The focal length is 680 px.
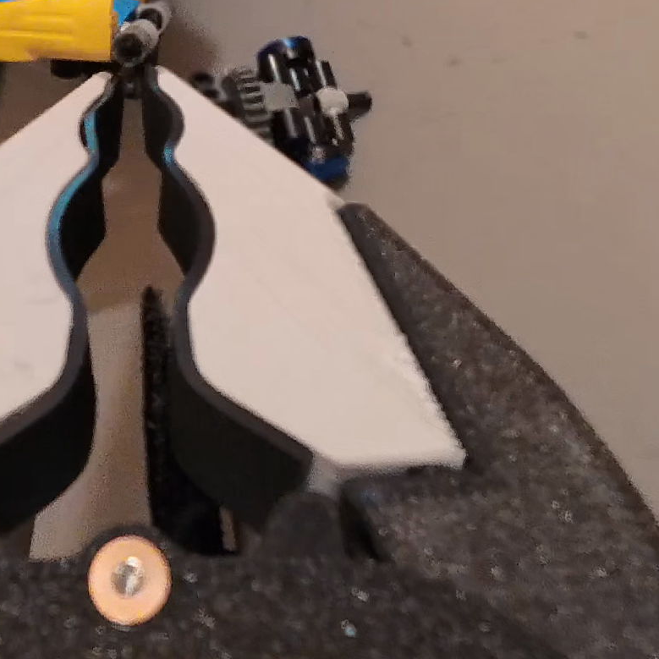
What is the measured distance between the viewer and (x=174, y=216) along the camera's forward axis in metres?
0.10

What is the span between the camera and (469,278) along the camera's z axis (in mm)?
169

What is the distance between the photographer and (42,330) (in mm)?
73

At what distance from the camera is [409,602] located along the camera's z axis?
0.06 m

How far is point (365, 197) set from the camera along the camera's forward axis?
18.6 cm
